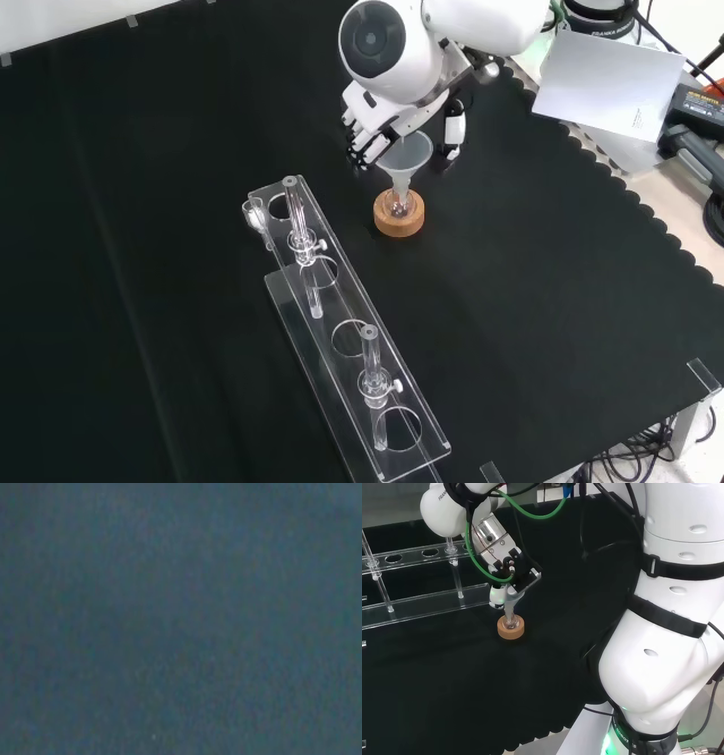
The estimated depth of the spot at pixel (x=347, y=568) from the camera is 32.4 centimetres.
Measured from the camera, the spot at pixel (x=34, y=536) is 25.6 centimetres away.
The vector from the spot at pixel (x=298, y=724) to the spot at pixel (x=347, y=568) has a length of 6.9 centimetres.
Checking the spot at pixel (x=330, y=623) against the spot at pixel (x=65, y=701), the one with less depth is the spot at pixel (x=65, y=701).
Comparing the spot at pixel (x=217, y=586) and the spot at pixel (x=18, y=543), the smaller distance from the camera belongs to the spot at pixel (x=18, y=543).
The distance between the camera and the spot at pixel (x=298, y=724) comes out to 30.1 centimetres.
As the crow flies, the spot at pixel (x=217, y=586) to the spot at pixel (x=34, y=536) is 7.4 centimetres.
